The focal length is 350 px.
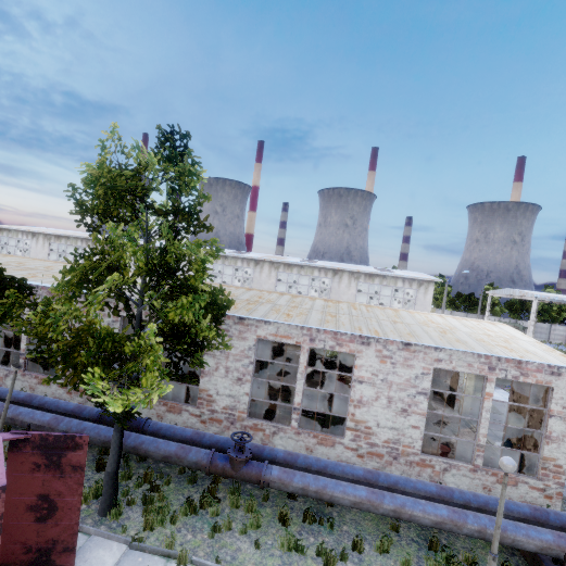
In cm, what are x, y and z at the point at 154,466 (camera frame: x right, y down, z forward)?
(-422, 603, 1113)

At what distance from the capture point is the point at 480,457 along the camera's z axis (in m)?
12.0

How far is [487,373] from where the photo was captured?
473 inches

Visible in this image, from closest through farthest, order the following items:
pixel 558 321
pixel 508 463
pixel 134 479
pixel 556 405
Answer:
pixel 508 463 < pixel 134 479 < pixel 556 405 < pixel 558 321

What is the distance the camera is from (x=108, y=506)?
8658 millimetres

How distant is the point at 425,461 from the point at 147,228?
11862mm

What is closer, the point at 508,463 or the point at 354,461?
the point at 508,463

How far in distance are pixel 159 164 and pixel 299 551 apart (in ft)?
32.9

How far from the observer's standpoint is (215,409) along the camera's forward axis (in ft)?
43.7

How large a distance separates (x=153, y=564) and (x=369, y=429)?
783cm

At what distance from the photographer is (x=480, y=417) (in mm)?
12101

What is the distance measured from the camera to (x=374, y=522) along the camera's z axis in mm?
10167

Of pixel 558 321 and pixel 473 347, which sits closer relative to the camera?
pixel 473 347

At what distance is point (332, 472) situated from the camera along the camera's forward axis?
10.4 meters

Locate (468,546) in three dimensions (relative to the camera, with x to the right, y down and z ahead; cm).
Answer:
(509, 728, 977)

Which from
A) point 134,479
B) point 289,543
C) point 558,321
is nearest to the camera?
point 289,543

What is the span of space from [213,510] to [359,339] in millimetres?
6994

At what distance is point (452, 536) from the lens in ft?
33.1

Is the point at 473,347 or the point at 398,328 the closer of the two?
the point at 473,347

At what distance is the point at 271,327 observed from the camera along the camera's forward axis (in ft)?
42.7

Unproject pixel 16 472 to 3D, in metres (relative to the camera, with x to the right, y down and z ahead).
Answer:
(-5.16, 3.67, 6.44)

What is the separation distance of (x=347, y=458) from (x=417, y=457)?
95.1 inches

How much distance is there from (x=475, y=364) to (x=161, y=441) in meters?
10.5
